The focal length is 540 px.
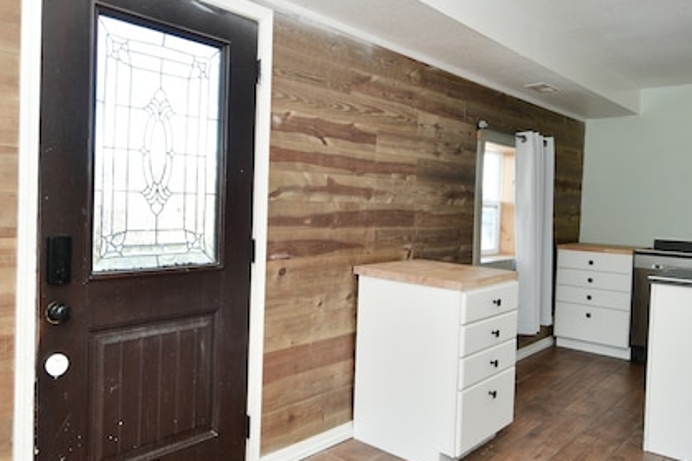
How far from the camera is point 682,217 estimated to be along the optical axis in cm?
528

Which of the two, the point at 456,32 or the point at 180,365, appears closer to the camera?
the point at 180,365

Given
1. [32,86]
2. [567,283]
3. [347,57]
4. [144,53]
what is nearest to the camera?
[32,86]

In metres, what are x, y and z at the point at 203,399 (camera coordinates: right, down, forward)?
(-0.62, 0.73, 2.30)

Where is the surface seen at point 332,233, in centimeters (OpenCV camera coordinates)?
(-8, 2, 291)

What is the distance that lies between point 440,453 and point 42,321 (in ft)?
6.40

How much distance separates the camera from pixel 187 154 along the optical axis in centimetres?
218

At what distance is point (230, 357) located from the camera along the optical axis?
2.40 m

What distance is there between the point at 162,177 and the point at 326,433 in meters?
1.67

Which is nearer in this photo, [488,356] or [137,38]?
[137,38]

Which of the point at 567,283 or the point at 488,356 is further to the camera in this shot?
the point at 567,283

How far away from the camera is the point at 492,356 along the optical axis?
9.67 ft

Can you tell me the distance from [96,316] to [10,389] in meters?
0.35

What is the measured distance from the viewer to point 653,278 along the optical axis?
3126 mm

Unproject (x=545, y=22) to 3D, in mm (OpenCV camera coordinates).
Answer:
(1276, -1339, 3540)

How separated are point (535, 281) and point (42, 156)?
3811 mm

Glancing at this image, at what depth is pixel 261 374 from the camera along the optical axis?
254cm

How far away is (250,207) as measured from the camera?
2452mm

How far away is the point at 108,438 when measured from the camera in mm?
1977

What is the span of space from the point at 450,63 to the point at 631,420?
2.57 metres

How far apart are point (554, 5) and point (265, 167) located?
6.75ft

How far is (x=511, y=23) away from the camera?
326 centimetres

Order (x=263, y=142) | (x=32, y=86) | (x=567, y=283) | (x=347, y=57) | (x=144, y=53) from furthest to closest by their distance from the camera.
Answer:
(x=567, y=283)
(x=347, y=57)
(x=263, y=142)
(x=144, y=53)
(x=32, y=86)
